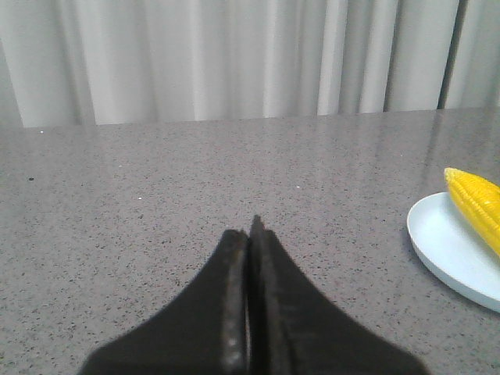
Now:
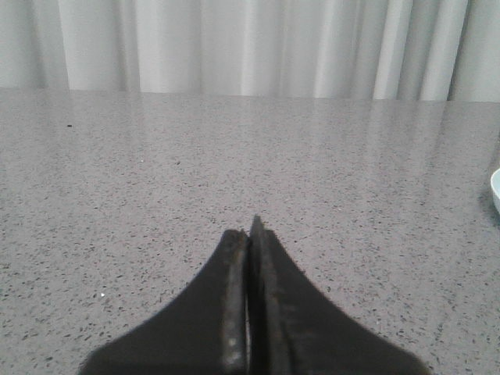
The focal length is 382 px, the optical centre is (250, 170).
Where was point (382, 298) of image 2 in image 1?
hidden
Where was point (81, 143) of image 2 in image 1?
[45, 199]
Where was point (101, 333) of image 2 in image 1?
out of view
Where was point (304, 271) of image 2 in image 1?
hidden
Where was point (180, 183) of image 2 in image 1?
[145, 240]
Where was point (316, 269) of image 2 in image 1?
hidden
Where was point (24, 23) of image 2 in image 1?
out of view
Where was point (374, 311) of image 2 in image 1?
hidden
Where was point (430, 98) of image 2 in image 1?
[369, 111]
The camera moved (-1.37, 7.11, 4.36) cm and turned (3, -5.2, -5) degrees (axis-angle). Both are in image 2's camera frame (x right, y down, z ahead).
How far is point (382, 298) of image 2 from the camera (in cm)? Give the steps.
In image 1: hidden, so can't triangulate
Depth ≈ 22.2 cm
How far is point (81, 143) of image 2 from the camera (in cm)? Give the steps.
In image 1: (45, 199)
Lens distortion: small
With the camera's turn undone = (45, 199) rotated by (-3, 5.2, 5) degrees = (84, 202)
Shift in y = 202 - 143 = 59 px
Pixels from centre = 202 - 170 = 32 px
Depth = (focal length * move down - pixels from centre * move ahead) / shift = (382 * 7.11 - 32 * 4.36) / 59 = (2716.02 - 139.52) / 59 = 2576.5 / 59 = 43.7 cm
